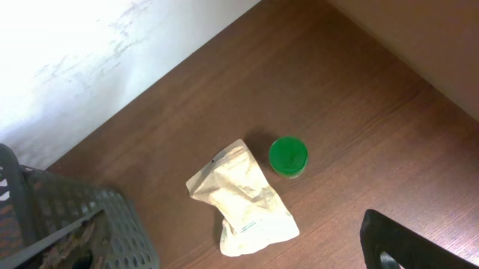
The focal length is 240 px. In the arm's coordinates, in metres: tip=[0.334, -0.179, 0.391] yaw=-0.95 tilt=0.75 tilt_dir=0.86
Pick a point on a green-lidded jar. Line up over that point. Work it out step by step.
Green-lidded jar: pixel (288, 150)
Going straight down, the gripper lands at: (283, 211)
Offset right in the image: about 0.017 m
Offset up in the image: about 0.100 m
Image right, in the arm's axes = (cos(yaw), sin(yaw)) = (cos(-0.95), sin(-0.95)) = (0.582, -0.813)
Image up, in the arm's axes = (-sin(yaw), cos(yaw)) = (0.813, 0.582)
Move = offset right * image right + offset up * image up = 0.017 * (0.582, -0.813) + 0.100 * (0.813, 0.582) = (0.091, 0.044) m
Target = tip + move = (0.334, -0.179) + (0.091, 0.044) = (0.425, -0.135) m
Distance to move = sqrt(0.091^2 + 0.044^2) = 0.101 m
Lined up already (within 0.02 m)? 0.101 >= 0.02, so no
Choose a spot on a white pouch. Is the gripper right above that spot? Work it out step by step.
White pouch: pixel (228, 184)
Going straight down, the gripper lands at: (283, 211)
Offset right in the image: about -0.101 m
Offset up in the image: about 0.050 m
Image right, in the arm's axes = (cos(yaw), sin(yaw)) = (cos(-0.95), sin(-0.95)) = (0.582, -0.813)
Image up, in the arm's axes = (-sin(yaw), cos(yaw)) = (0.813, 0.582)
Move = offset right * image right + offset up * image up = -0.101 * (0.582, -0.813) + 0.050 * (0.813, 0.582) = (-0.018, 0.111) m
Target = tip + move = (0.334, -0.179) + (-0.018, 0.111) = (0.316, -0.068) m
Distance to move = sqrt((-0.018)^2 + 0.111^2) = 0.112 m
Lined up (within 0.02 m)? 0.112 >= 0.02, so no
